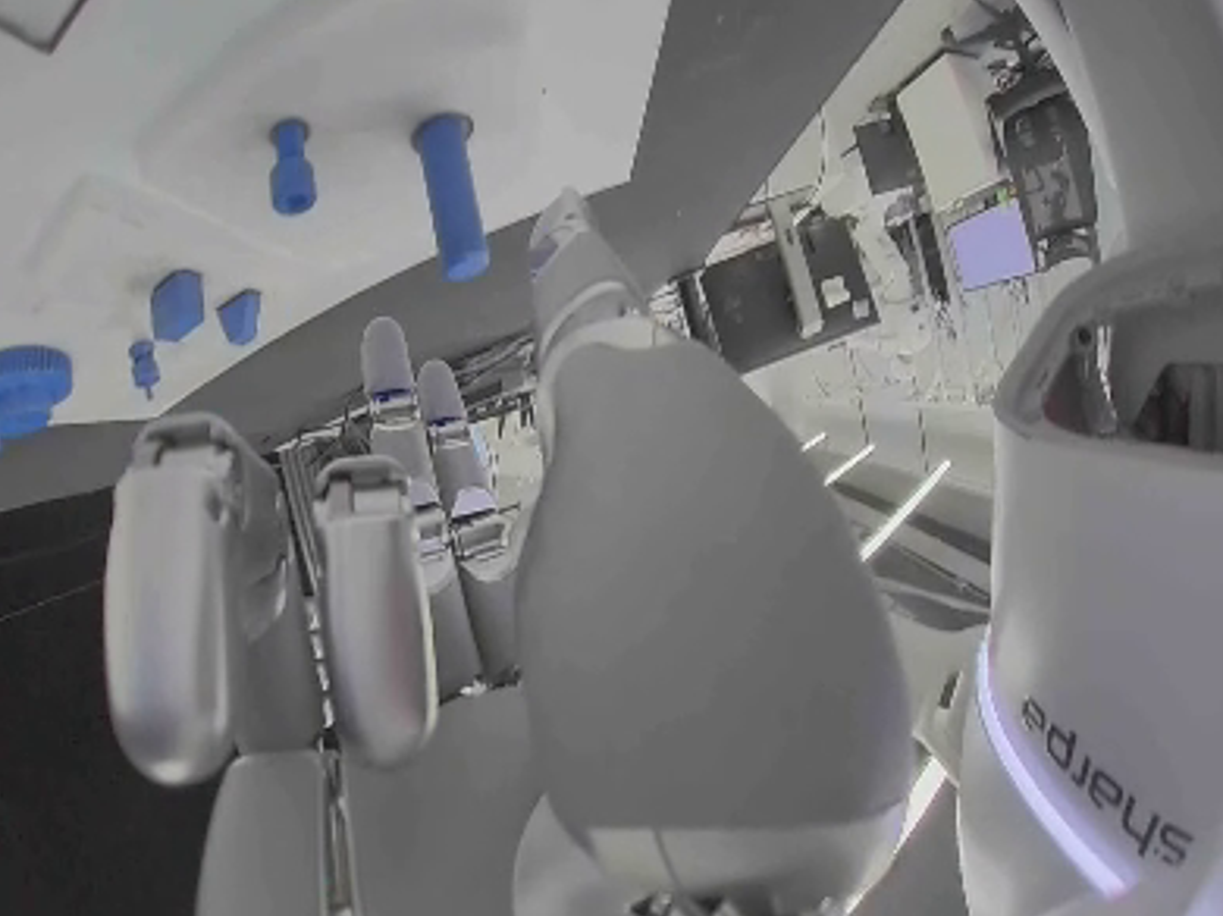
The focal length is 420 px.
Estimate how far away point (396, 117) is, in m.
0.12
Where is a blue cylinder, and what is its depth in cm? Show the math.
Position in the image: (440, 142)
Opposite edges: (440, 114), (462, 279)
Size in the image = √((462 − 440)² + (279 − 114)²) = 166 px
True size ≈ 4.7 cm
Depth = focal length × true size ÷ size in the image = 420 × 4.7 ÷ 166 = 11.9 cm
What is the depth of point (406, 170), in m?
0.14
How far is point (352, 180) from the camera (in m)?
0.14
